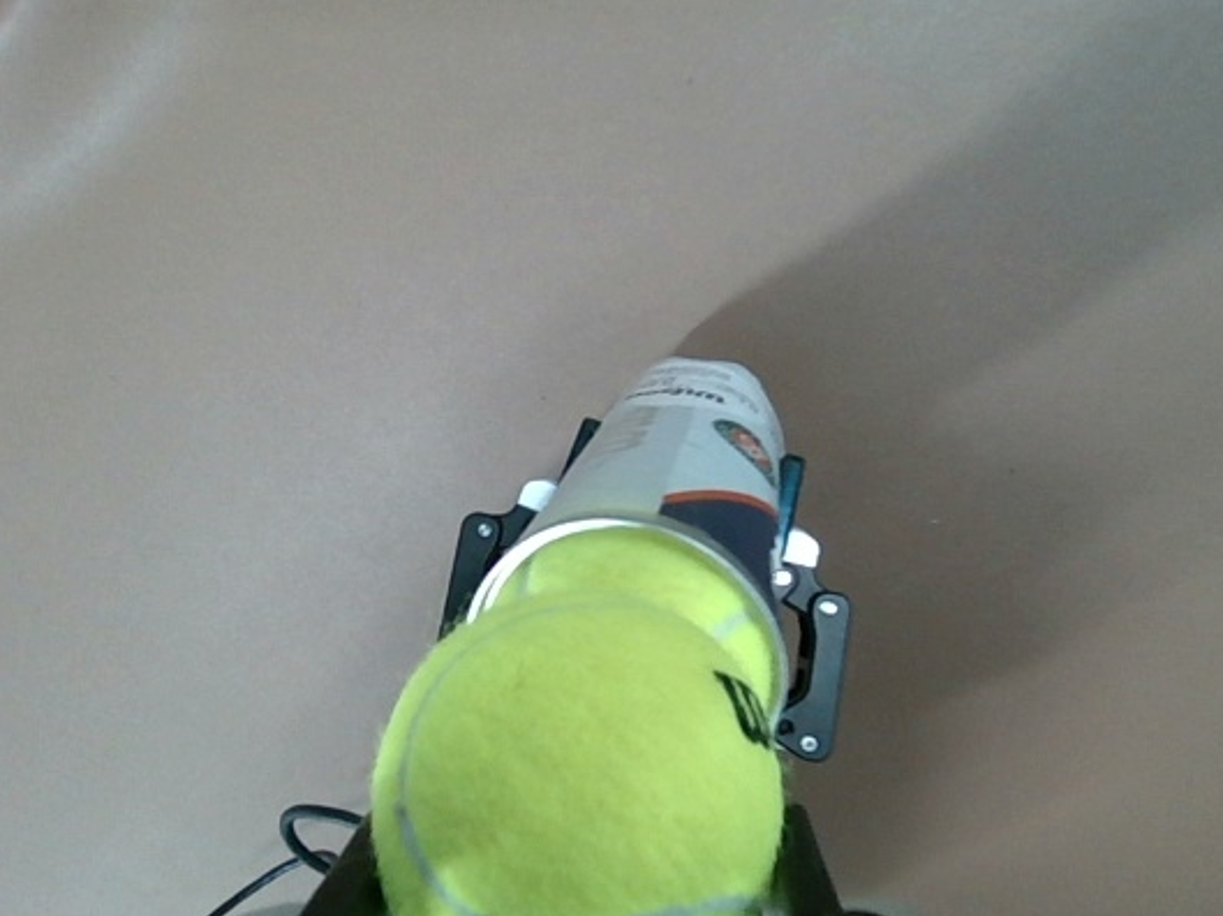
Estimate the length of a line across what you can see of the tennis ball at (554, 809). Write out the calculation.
Real size ≈ 6.1 cm
Opposite edges: (376, 770), (773, 859)
Apparent size = √((773 - 376)² + (859 - 770)²) = 407 px
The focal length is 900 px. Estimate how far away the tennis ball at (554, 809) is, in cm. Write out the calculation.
Distance from the camera = focal length · real size / apparent size = 900 · 6.1 / 407 = 13.5 cm
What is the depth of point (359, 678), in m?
0.495
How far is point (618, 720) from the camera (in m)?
0.129
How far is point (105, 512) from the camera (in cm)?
47.9
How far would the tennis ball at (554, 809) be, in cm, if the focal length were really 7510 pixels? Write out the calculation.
Distance from the camera = focal length · real size / apparent size = 7510 · 6.1 / 407 = 112.6 cm
